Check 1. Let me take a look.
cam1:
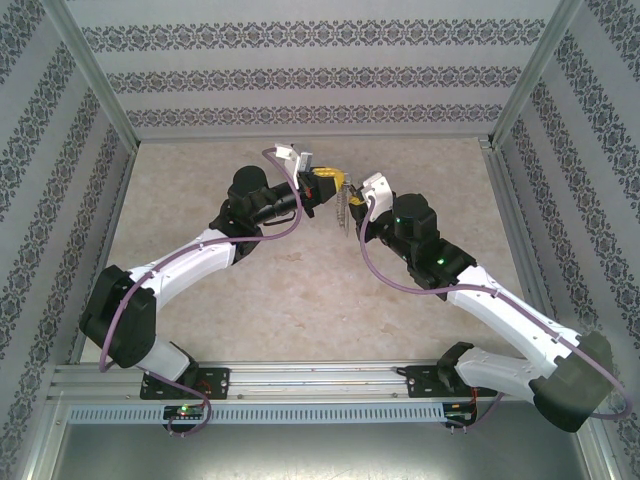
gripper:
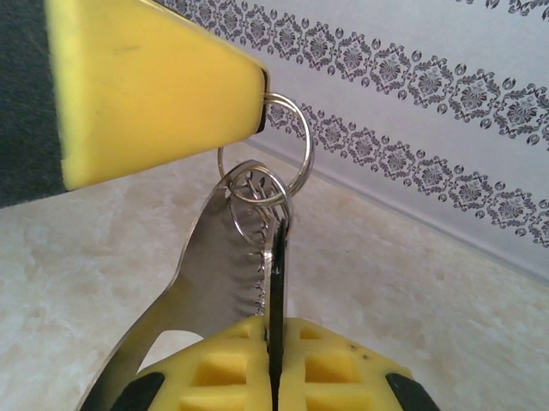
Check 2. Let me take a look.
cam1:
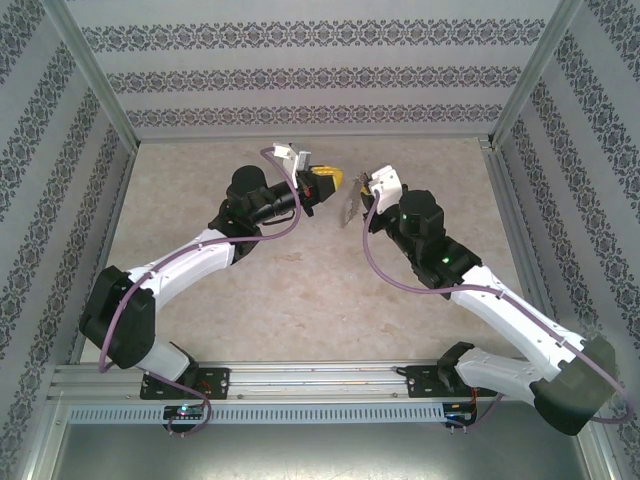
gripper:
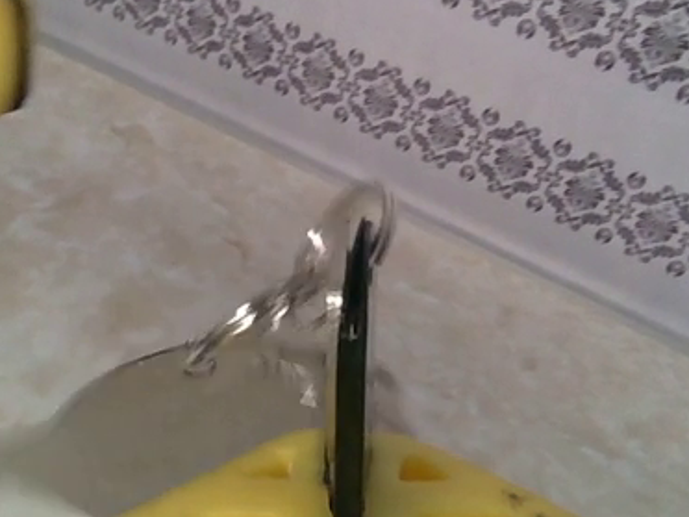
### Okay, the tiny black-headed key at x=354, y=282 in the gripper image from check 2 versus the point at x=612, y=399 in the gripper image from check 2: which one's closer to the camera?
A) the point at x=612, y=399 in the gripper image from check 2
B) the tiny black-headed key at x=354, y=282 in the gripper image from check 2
B) the tiny black-headed key at x=354, y=282 in the gripper image from check 2

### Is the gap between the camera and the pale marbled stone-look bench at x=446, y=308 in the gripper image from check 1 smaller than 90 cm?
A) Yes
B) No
A) Yes

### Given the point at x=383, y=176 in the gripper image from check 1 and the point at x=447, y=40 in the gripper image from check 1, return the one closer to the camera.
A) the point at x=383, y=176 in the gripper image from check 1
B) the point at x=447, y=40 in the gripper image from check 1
B) the point at x=447, y=40 in the gripper image from check 1

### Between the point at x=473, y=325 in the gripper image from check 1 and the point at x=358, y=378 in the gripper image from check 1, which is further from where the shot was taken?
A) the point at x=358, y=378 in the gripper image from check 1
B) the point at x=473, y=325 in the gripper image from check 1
B) the point at x=473, y=325 in the gripper image from check 1

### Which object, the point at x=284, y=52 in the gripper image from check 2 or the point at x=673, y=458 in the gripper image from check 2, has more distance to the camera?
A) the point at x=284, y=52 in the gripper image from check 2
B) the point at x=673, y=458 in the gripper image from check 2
A) the point at x=284, y=52 in the gripper image from check 2

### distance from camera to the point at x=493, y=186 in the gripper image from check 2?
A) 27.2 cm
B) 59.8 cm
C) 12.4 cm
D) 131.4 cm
B) 59.8 cm

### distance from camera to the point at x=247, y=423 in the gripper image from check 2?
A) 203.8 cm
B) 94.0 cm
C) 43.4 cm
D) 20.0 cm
C) 43.4 cm

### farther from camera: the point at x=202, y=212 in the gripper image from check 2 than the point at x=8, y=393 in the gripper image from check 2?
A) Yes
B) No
A) Yes

